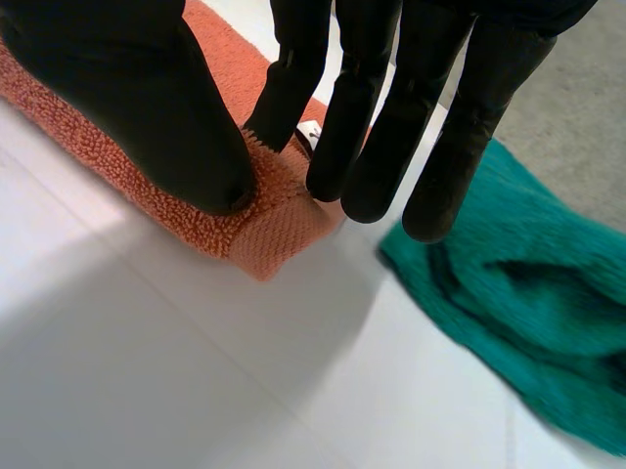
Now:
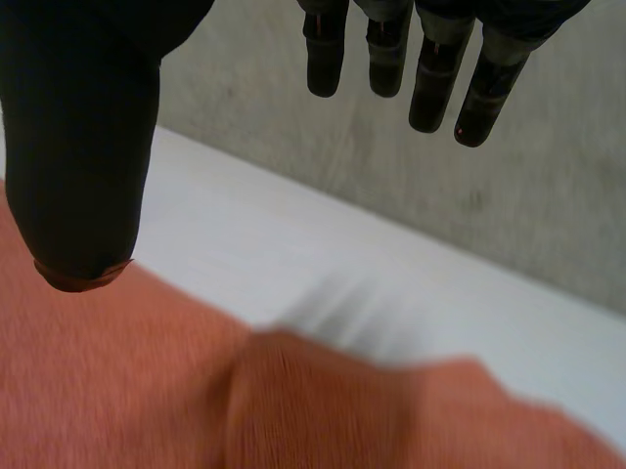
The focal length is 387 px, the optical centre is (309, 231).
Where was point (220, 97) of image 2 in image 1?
out of view
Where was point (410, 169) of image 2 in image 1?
out of view
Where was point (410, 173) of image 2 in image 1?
out of view
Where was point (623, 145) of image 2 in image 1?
out of view
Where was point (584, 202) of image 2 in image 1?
out of view
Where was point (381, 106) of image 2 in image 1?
out of view
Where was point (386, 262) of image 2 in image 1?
out of view
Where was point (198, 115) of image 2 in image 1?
out of view
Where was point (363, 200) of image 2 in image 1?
out of view
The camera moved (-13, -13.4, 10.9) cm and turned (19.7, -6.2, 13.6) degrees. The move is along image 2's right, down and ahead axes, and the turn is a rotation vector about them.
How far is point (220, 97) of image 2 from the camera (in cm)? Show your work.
In image 1: out of view, so can't triangulate
Depth ≈ 64.6 cm
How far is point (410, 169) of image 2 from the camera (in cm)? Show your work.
In image 1: out of view, so can't triangulate
Depth ≈ 53.8 cm
